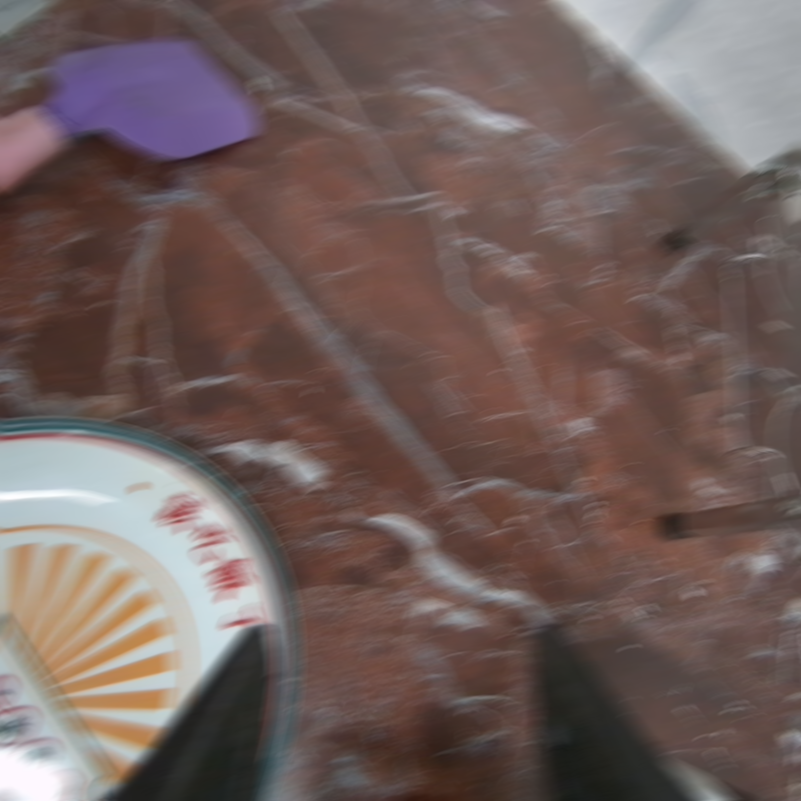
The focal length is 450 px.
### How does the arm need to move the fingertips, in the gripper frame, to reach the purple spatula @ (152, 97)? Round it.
12 centimeters to the left, 11 centimeters up and 20 centimeters forward

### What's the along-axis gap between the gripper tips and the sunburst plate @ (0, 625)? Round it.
5 centimeters

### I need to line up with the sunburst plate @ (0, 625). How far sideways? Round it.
15 centimeters to the left

